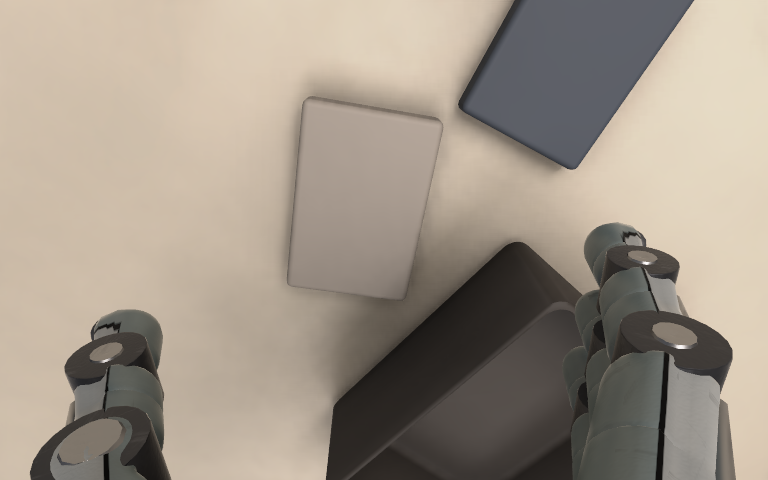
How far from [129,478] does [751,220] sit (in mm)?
276

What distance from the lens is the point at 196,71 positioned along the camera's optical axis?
0.607 feet

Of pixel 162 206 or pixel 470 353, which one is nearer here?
pixel 470 353

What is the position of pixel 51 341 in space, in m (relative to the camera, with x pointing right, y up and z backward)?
(-0.182, -0.056, -0.239)

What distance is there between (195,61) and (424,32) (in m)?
0.096

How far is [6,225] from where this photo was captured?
0.211m

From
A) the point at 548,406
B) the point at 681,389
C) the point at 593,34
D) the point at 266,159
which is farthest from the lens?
the point at 548,406

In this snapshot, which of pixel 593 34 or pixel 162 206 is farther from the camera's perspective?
pixel 162 206

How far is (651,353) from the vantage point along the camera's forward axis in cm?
6.3

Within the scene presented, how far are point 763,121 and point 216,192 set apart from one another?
255 mm

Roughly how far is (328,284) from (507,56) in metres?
0.127

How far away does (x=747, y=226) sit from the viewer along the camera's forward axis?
22.2cm

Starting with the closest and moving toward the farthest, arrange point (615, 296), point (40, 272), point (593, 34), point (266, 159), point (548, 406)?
point (615, 296) → point (593, 34) → point (266, 159) → point (40, 272) → point (548, 406)

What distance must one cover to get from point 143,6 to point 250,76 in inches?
1.86

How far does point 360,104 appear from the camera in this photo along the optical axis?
0.619 feet

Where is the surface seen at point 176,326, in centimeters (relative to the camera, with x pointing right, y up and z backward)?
(-11.3, -4.7, -23.7)

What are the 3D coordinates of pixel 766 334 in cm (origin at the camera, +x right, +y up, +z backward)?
(21.9, -5.4, -25.0)

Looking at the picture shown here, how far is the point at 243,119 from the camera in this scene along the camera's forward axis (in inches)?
7.62

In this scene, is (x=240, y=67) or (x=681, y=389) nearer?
(x=681, y=389)

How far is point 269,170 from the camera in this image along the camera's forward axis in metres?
0.203

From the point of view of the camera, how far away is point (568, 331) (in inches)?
9.48

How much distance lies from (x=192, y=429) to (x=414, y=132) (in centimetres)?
22.4

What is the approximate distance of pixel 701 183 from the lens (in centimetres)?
21.2
